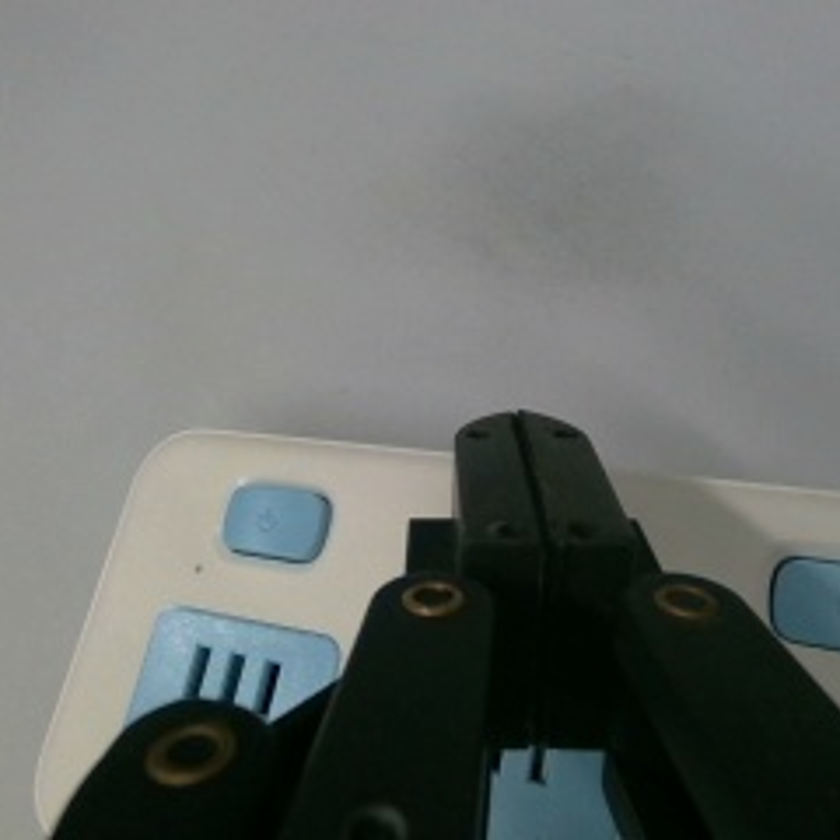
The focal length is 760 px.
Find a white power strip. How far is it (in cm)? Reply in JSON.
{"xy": [222, 509], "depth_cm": 12.9}
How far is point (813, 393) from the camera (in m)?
0.13
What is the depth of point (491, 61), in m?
0.19
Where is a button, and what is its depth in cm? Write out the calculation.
Position in the image: (274, 523)
Edges: (271, 559), (282, 483)
Size in the image = √((282 - 271)² + (559 - 483)²) = 77 px
Real size ≈ 1.3 cm
Depth = focal length × real size / size in the image = 760 × 1.3 / 77 = 12.8 cm
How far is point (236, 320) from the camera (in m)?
0.18
